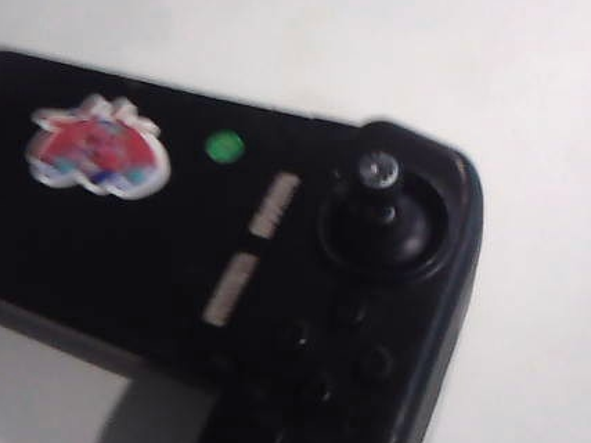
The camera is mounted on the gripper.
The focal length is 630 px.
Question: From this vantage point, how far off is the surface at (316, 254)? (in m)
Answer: Approximately 0.144 m

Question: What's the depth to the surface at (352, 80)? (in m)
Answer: Approximately 0.220 m

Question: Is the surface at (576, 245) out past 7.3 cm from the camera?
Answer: Yes

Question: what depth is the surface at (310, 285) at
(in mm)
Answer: Approximately 138 mm

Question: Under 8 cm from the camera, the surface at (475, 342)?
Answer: No

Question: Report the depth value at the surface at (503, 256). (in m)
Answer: Approximately 0.173 m

